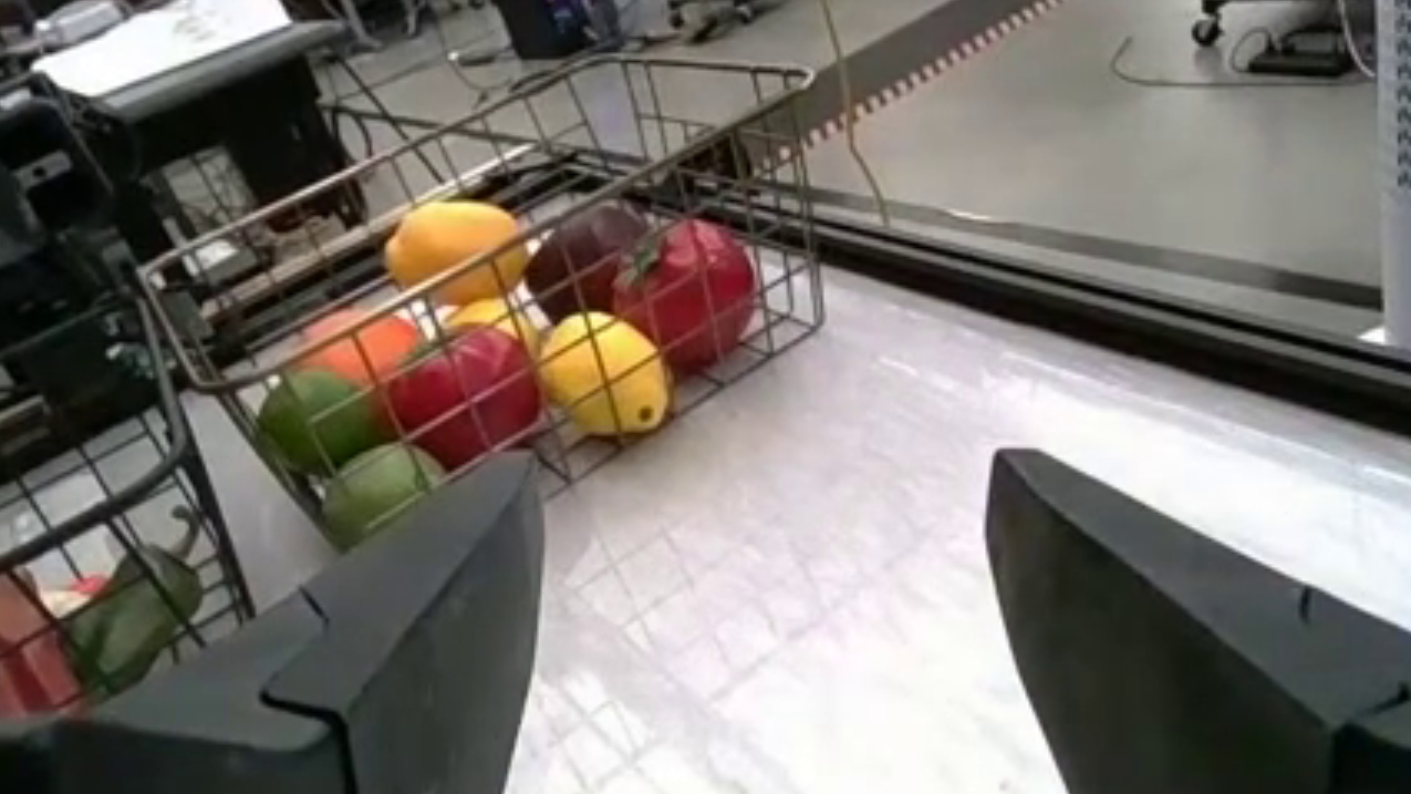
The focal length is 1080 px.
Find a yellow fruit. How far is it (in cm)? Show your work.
Pixel: (599, 367)
Edges: (539, 373), (665, 373)
Size in pixels = 665 - 539 = 126 px
Physical size ≈ 5.7 cm
Depth = focal length · physical size / size in pixels = 1080 · 5.7 / 126 = 48.9 cm
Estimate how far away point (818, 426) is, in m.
0.467
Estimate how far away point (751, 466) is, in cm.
45.7
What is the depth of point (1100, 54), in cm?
352.2
